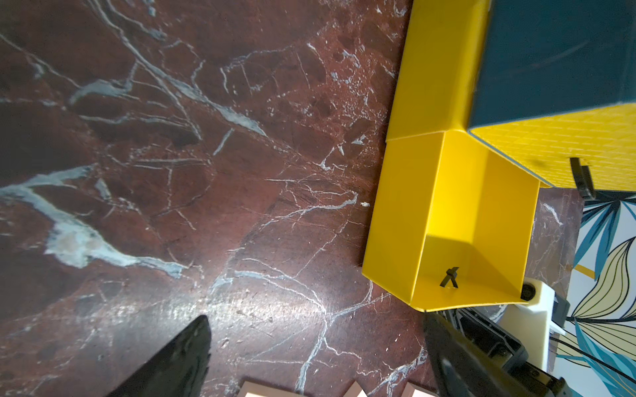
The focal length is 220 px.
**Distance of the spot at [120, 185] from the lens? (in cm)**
12.9

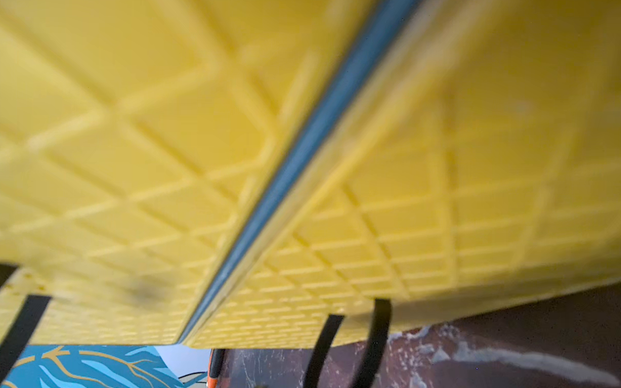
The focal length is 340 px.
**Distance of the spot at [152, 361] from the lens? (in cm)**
56.9

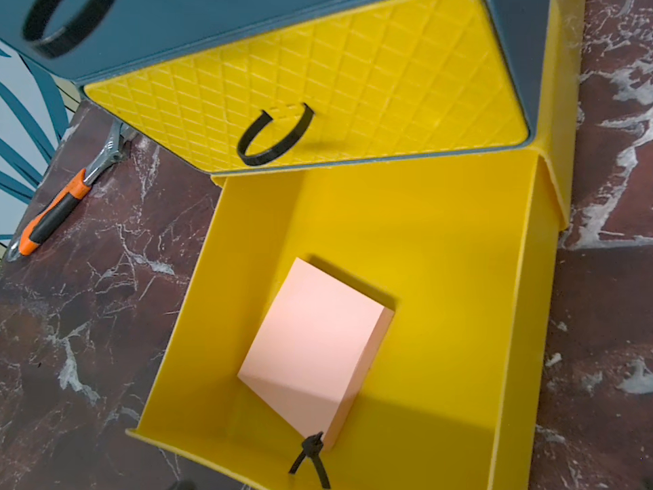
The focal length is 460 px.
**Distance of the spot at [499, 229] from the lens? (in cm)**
23.2

